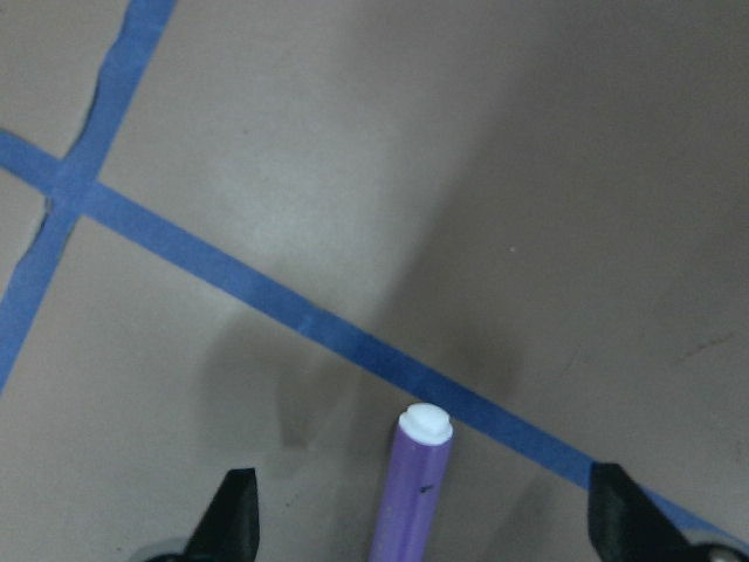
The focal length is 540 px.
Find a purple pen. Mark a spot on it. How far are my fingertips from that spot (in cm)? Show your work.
Where the fingertips would meet: at (419, 477), depth ≈ 16.0 cm
Purple pen: at (412, 498), depth ≈ 15.2 cm
Forward = object depth − fingertip depth = 15.2 − 16.0 = -0.8 cm
Right of the fingertips ≈ -0.3 cm
Down from the fingertips ≈ 0.3 cm
Distance = √(forward² + right² + down²) = √((-0.8)² + (-0.3)² + 0.3²) = 0.9 cm
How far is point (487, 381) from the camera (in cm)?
15.6
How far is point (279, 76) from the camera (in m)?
0.136
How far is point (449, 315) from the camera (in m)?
0.151
